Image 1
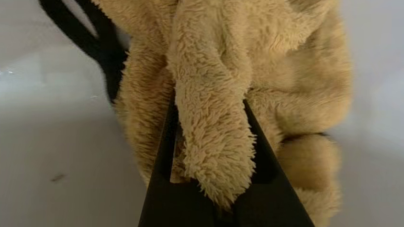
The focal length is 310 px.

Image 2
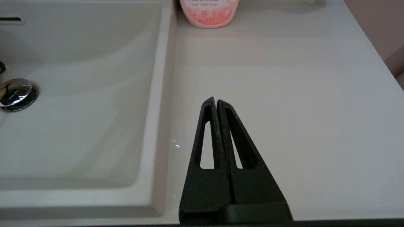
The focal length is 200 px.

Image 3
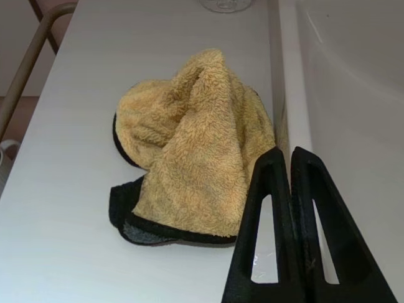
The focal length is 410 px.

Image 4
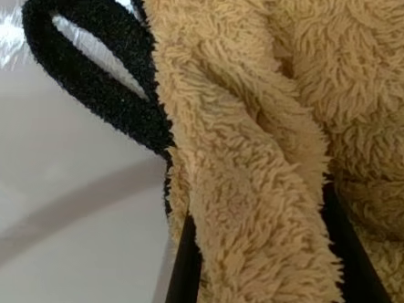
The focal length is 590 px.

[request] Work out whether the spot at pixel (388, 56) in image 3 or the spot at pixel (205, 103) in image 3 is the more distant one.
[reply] The spot at pixel (388, 56) in image 3
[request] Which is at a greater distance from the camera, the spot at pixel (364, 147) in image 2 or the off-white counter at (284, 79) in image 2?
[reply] The off-white counter at (284, 79) in image 2
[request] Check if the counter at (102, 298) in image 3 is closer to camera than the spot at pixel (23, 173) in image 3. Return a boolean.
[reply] True
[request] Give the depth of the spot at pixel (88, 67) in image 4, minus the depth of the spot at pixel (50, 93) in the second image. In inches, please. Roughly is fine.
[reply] -10 in
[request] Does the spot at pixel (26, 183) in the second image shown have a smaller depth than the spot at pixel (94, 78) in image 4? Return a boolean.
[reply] False
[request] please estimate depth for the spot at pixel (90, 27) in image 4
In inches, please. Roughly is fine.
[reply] Around 5 in
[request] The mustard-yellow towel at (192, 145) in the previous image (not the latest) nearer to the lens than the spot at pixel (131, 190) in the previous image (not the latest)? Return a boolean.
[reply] True
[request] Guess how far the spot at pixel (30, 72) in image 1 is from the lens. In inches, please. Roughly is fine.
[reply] Around 6 in
